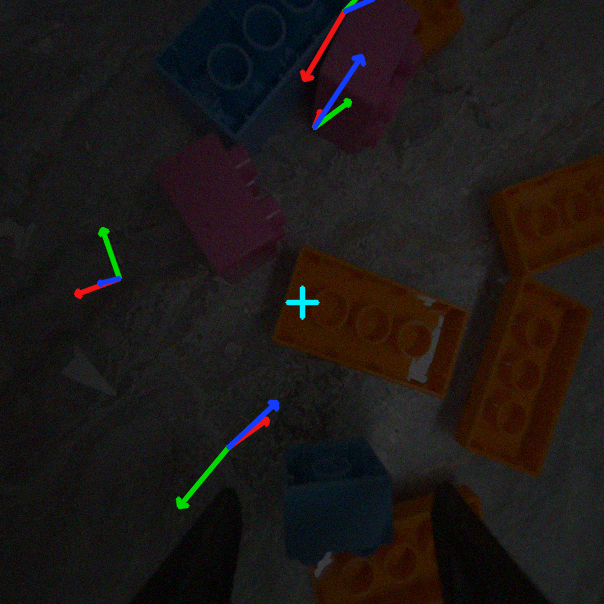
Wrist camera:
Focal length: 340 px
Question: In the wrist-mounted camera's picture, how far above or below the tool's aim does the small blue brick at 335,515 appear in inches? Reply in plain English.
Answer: Measured in the wrist cam image, the small blue brick at 335,515's vertical distance from the end effector's aim line is 0.2 in down.

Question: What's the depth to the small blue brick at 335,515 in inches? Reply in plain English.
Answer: The z-distance from the camera to the small blue brick at 335,515 is 3.8 in.

